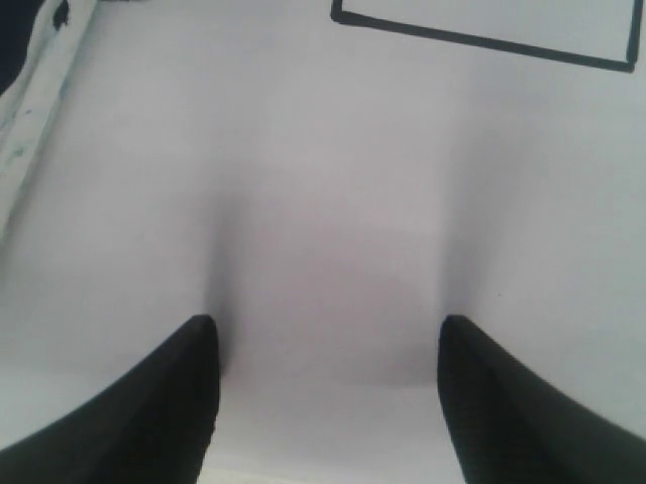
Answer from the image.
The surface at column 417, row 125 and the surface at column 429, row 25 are 1.1 inches apart.
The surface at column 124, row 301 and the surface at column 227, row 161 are 1.8 inches apart.
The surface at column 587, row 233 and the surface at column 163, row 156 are 4.5 inches apart.
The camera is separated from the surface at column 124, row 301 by 5.2 inches.
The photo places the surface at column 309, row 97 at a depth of 5.4 inches.
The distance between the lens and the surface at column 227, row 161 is 5.3 inches.
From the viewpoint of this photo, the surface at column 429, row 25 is 5.4 inches away.
